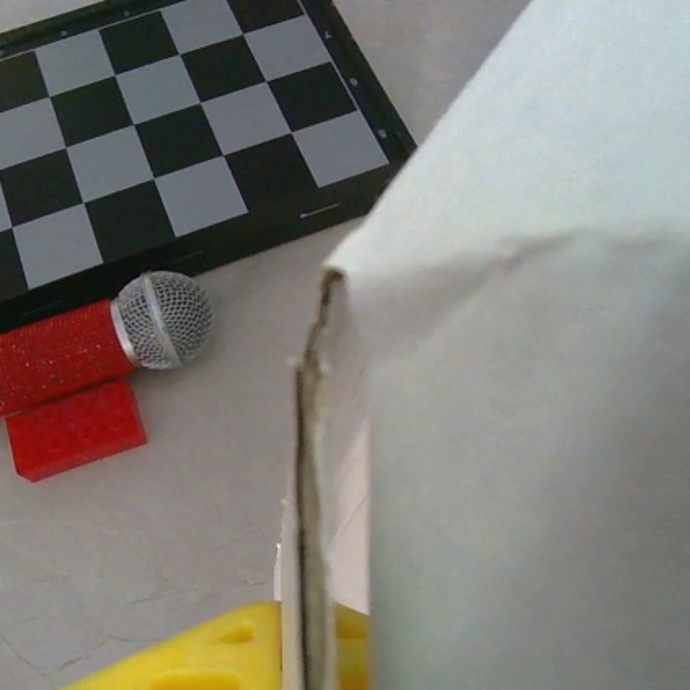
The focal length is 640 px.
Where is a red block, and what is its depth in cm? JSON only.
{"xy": [90, 424], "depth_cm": 31.7}
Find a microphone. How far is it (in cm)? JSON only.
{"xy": [155, 327], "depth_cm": 30.6}
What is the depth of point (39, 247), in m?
0.332
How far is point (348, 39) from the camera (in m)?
0.371
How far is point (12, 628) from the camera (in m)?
0.308
